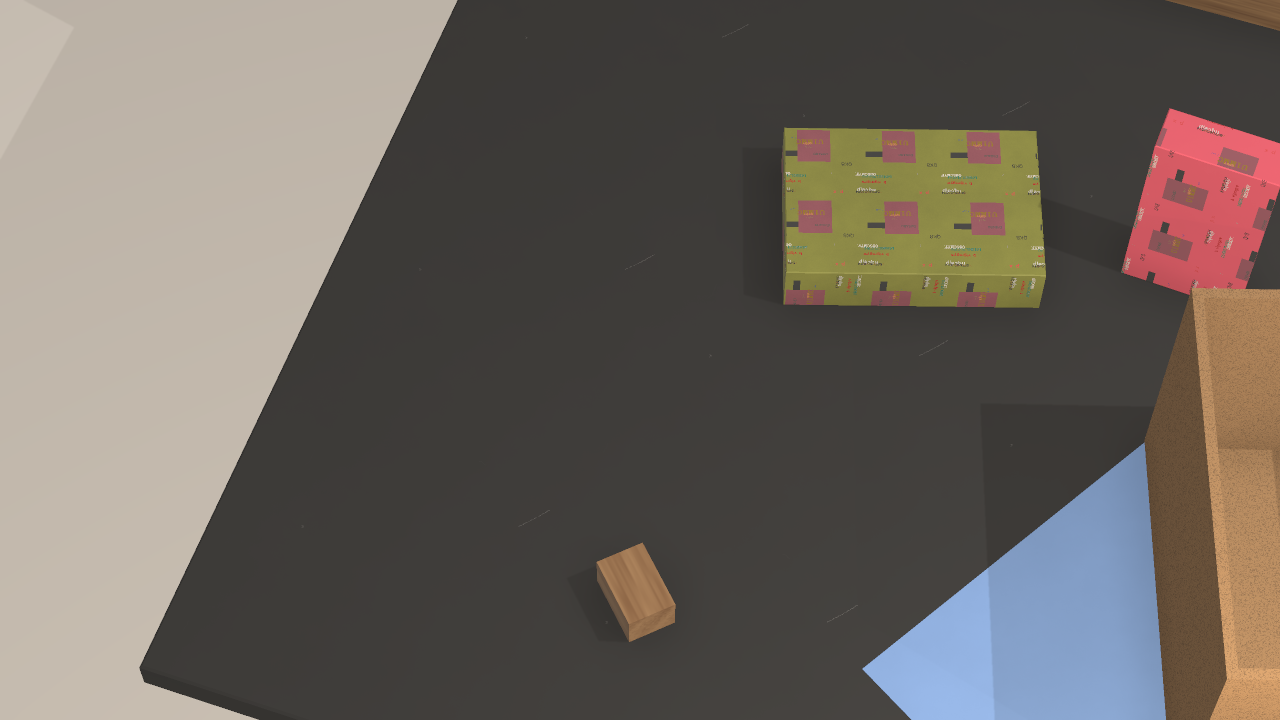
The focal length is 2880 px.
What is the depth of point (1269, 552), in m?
2.16
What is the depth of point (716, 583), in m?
2.15
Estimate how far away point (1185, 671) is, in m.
2.02
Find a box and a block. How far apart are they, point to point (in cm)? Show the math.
Box: at (912, 218), depth: about 225.7 cm
Block: at (635, 592), depth: about 211.0 cm
Offset in the image plane: about 35.6 cm
Depth offset = 225.7 - 211.0 = 14.7 cm
Straight-line distance = sqrt(offset in the image plane^2 + depth offset^2) = sqrt(35.6^2 + 14.7^2) = 38.5 cm
